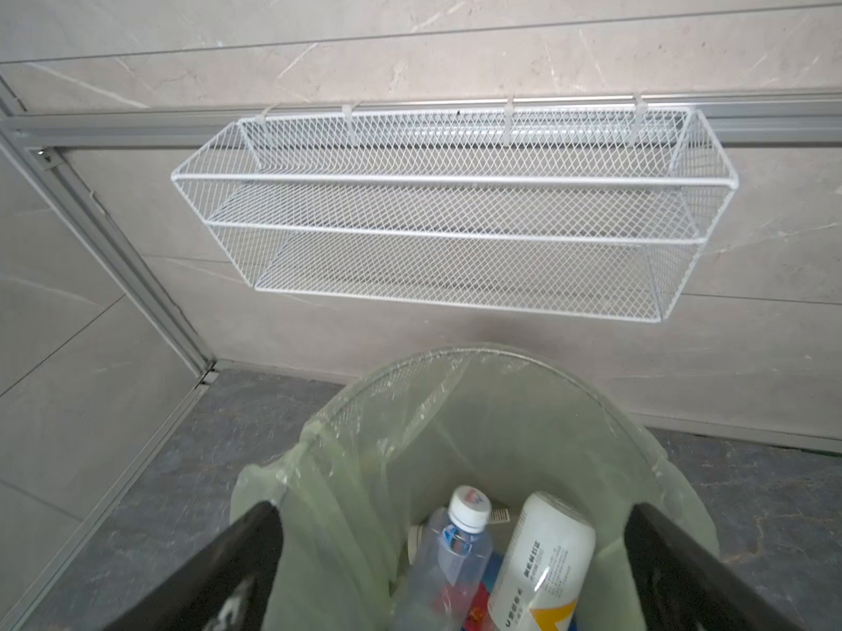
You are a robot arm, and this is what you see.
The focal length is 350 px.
<question>Camera distance of the white cap at [468, 505], in metres?</question>
<answer>0.328 m</answer>
<question>From this photo, how wide is the white cap at [468, 505], in metres?</question>
<answer>0.038 m</answer>
